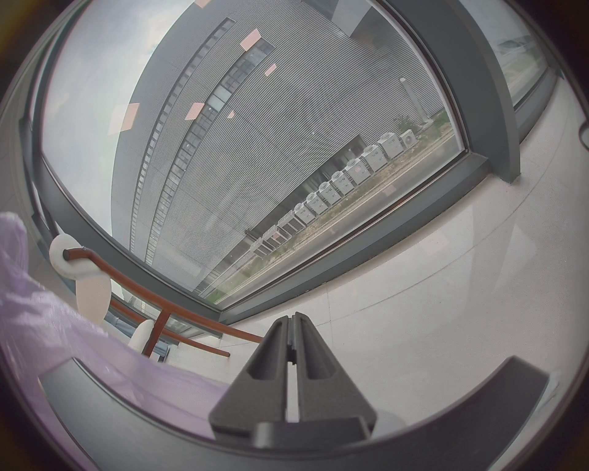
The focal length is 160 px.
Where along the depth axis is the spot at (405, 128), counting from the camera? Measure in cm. 28.5
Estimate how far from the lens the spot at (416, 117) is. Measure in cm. 26.1
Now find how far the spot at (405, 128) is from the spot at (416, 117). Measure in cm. 4.2
